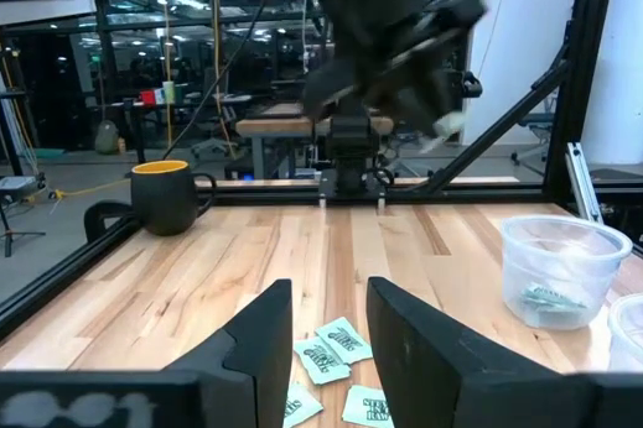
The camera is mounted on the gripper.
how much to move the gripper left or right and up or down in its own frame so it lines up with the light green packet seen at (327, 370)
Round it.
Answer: 1 inch right and 7 inches down
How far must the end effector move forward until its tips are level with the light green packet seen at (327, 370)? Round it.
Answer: 7 inches
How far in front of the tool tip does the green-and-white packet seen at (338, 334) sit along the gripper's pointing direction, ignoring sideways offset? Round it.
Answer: 9 inches
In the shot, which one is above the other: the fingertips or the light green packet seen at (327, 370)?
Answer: the fingertips
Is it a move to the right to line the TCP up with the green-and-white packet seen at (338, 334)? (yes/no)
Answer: yes
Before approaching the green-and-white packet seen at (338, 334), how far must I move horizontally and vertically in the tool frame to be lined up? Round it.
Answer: 1 inch right, 7 inches down
